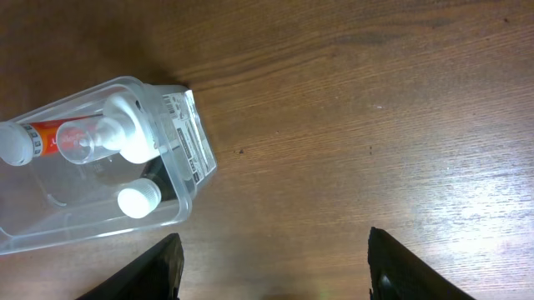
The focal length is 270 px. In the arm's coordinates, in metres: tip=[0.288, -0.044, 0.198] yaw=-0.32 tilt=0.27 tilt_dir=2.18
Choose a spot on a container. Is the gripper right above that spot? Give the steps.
Container: at (60, 209)
Where the gripper would land: (307, 131)
Offset right in the image ≈ -0.368 m
Offset up in the image ≈ -0.142 m
Image right, in the arm's axes = (cos(yaw), sin(yaw)) = (cos(-0.32), sin(-0.32)) = (0.949, -0.315)
Image up, in the arm's axes = (-sin(yaw), cos(yaw)) = (0.315, 0.949)
Move = offset right * image right + offset up * image up = -0.368 * (0.949, -0.315) + (-0.142) * (0.315, 0.949) = (-0.394, -0.019) m
Goal = tip + move = (0.288, -0.044) + (-0.394, -0.019) = (-0.106, -0.063) m
Distance to move = sqrt((-0.394)^2 + (-0.019)^2) = 0.394 m
Lined up (within 0.02 m)? 0.394 >= 0.02, so no
